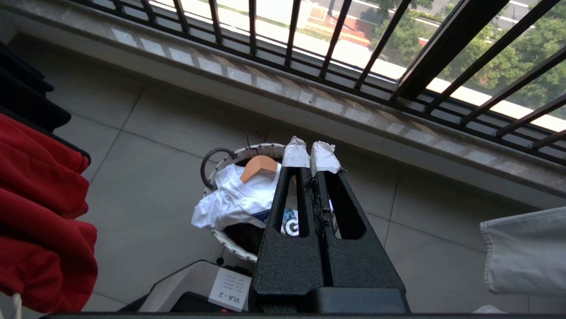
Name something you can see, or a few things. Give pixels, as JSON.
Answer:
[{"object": "laundry basket", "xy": [230, 155]}, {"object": "garment", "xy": [39, 213]}]

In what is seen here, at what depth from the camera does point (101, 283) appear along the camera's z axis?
3.470 feet
